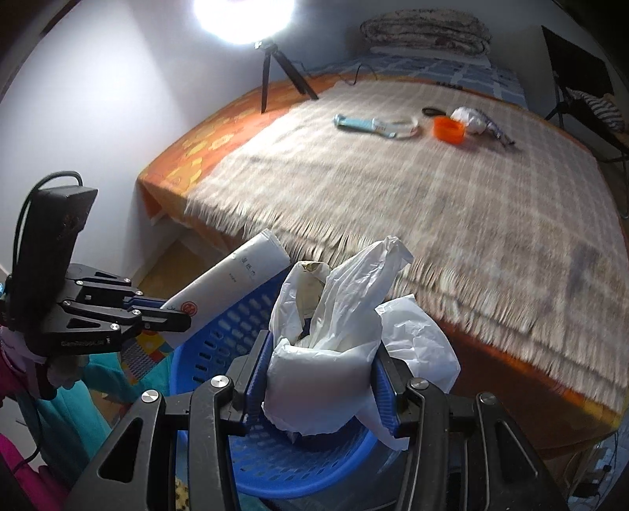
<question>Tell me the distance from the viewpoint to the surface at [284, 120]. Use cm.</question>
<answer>Maybe 39.4 centimeters.</answer>
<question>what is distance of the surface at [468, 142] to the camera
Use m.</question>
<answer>0.246 meters.</answer>
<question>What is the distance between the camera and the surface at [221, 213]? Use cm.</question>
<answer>About 27.9 centimeters.</answer>
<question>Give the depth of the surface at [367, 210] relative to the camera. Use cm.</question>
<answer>22.0 centimeters, roughly.</answer>
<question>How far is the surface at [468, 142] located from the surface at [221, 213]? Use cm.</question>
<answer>Looks like 34.1 centimeters.</answer>
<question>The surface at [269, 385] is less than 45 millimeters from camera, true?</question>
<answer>No</answer>
